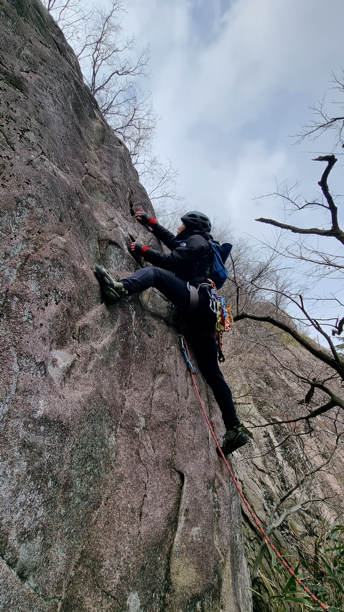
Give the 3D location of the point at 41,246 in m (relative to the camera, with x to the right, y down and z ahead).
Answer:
(-1.01, -0.46, 2.41)

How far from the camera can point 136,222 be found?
4.52 meters

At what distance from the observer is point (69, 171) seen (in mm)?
3207

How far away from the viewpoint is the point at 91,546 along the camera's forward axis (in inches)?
82.7

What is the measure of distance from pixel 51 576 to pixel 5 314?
5.15 ft

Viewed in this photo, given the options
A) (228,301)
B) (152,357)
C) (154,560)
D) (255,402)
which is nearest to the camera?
(154,560)

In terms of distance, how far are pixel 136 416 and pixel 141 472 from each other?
464mm

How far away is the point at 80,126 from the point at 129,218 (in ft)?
4.10

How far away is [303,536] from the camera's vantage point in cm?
614

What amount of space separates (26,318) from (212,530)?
275 cm

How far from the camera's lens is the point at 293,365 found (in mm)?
8422

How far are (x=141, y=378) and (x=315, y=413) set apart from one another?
3408 millimetres

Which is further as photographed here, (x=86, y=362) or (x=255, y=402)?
(x=255, y=402)

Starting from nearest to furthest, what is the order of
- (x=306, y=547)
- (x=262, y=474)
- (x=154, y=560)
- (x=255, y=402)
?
(x=154, y=560)
(x=306, y=547)
(x=262, y=474)
(x=255, y=402)

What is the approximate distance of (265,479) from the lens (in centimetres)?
696

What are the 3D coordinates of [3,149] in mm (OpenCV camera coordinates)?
(-1281, -1186, 2371)

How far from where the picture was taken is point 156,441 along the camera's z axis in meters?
3.00

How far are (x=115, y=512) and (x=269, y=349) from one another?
13.8ft

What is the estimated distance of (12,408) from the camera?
6.01 ft

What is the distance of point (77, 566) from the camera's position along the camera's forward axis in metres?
1.98

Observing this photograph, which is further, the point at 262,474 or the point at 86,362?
the point at 262,474

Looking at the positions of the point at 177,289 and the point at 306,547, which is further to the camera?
the point at 306,547

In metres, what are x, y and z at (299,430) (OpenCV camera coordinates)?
(3.20, 3.12, 7.85)
